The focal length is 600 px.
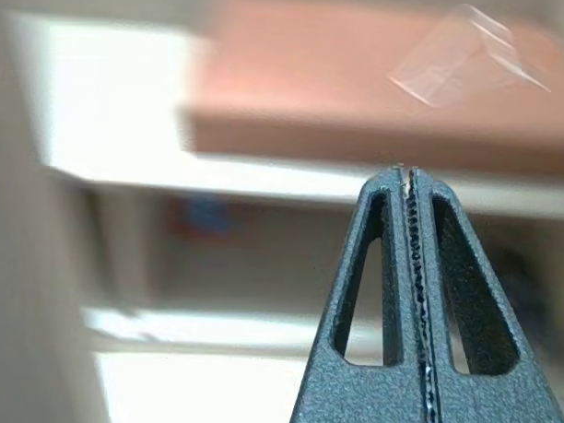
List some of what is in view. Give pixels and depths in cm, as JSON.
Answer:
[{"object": "terracotta bench cushion", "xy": [395, 96], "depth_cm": 88.0}]

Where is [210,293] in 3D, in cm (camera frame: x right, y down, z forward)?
(-13.6, 15.7, 116.4)

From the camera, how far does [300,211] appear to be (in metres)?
1.33

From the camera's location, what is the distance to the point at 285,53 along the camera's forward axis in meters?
0.95

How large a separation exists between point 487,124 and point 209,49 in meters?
0.44

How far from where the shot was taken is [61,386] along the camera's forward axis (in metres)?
0.50

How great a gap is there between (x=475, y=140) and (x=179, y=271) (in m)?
0.64

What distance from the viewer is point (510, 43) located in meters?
1.03

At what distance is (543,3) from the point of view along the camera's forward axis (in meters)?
1.08

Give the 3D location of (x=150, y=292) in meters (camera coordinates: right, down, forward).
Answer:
(-0.237, 0.148, 1.115)

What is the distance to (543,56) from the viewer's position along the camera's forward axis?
1.01 meters

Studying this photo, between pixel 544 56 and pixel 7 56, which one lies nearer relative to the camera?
pixel 7 56

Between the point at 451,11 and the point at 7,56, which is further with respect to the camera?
the point at 451,11

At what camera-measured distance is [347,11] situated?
1.07 m

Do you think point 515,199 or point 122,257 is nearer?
point 515,199

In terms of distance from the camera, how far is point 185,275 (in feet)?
3.91

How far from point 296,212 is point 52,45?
57.1 centimetres

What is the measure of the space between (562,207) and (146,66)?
72.4cm
